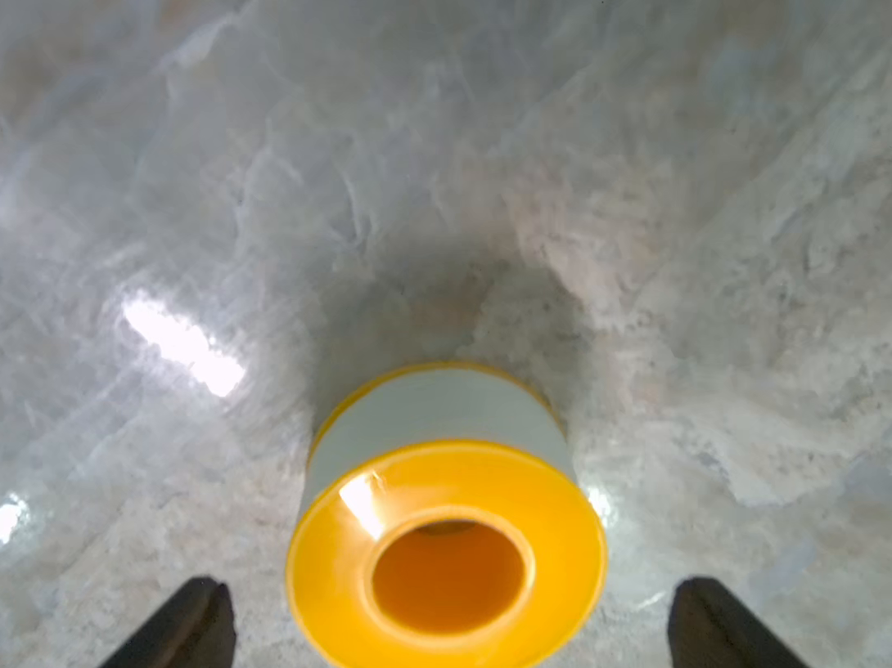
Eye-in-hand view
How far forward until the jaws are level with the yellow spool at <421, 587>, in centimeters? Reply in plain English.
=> Along the gripper's pointing direction, the yellow spool at <421, 587> lies ahead of the fingertips by 0.9 cm.
